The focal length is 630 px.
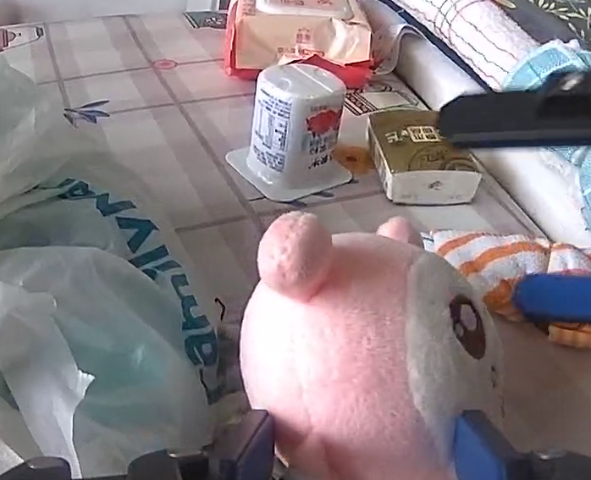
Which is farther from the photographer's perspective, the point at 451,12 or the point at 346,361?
the point at 451,12

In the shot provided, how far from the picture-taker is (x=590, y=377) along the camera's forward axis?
0.943 feet

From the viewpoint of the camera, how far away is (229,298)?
0.307 metres

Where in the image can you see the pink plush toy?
(359, 361)

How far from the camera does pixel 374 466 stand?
0.452ft

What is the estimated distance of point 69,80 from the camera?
48.6 cm

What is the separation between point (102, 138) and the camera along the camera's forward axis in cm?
41.4

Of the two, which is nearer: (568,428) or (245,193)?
(568,428)

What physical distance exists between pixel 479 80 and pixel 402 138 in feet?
0.355

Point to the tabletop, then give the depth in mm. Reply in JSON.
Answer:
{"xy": [156, 98], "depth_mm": 468}

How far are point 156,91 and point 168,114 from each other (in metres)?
0.043

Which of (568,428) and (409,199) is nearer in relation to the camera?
(568,428)

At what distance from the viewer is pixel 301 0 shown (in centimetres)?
51.3

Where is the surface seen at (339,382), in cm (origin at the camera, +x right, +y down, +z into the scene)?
(1.0, 3.2, 14.1)

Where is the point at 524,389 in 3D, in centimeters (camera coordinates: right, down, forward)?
(10.5, 6.8, 27.7)

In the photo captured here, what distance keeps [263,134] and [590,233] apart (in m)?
0.191

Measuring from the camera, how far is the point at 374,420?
13.8 centimetres

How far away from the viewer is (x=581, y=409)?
27.0 cm

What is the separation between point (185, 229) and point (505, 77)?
0.237 m
